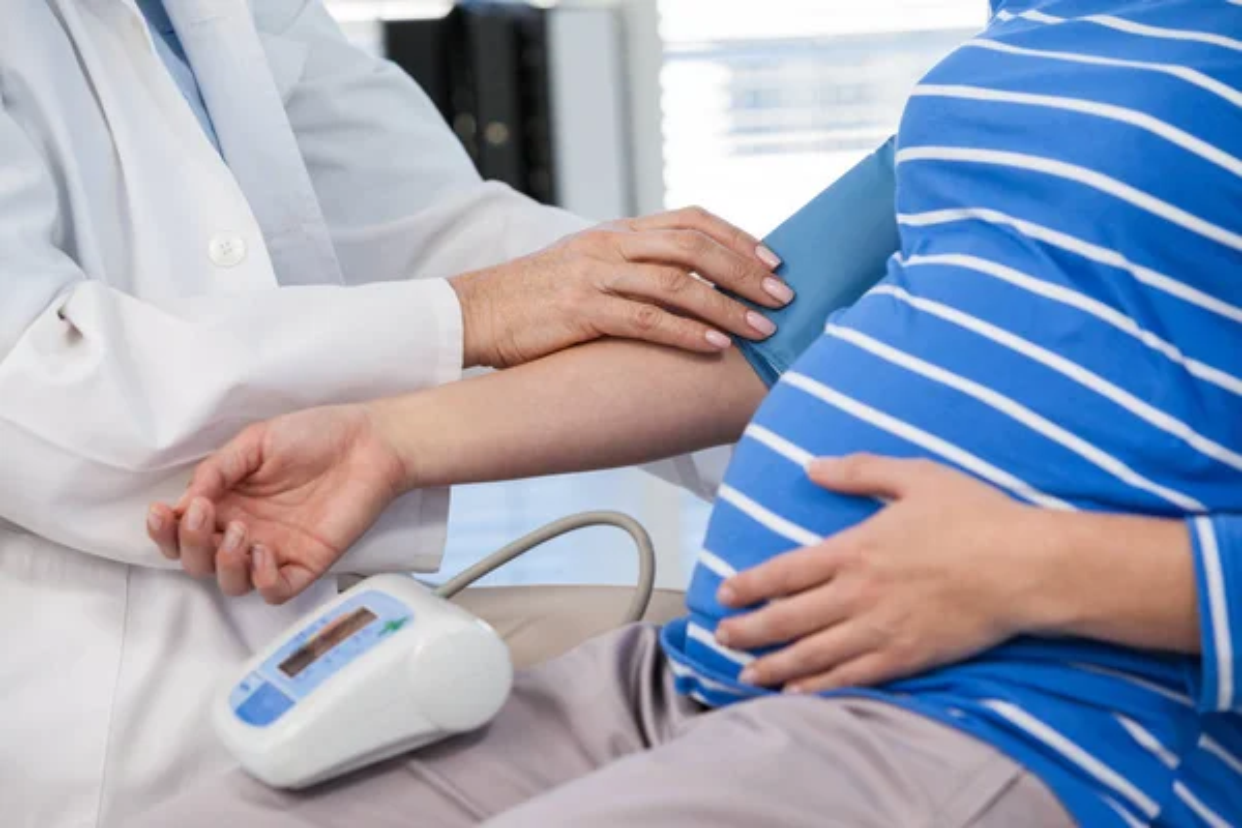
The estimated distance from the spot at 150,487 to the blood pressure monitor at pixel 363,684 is 0.27 m.
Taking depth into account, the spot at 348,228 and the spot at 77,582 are 0.43 m apart.
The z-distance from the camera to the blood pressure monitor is 1.18 m.
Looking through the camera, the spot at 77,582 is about 1.41 m away.
